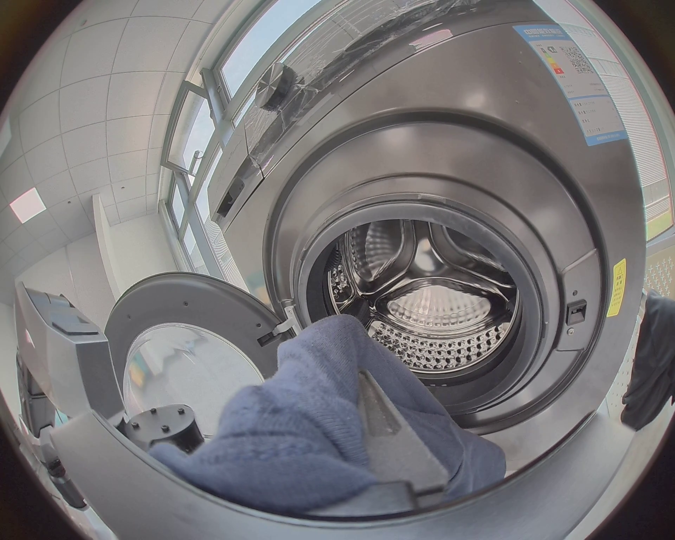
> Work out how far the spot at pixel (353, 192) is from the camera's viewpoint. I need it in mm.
approximately 173 millimetres
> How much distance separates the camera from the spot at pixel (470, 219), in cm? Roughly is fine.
approximately 12 centimetres
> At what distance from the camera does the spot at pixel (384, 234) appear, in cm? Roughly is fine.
approximately 48 centimetres
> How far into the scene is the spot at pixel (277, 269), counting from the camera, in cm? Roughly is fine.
approximately 29 centimetres
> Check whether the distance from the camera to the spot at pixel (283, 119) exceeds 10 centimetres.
yes
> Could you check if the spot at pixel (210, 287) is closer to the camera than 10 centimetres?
no
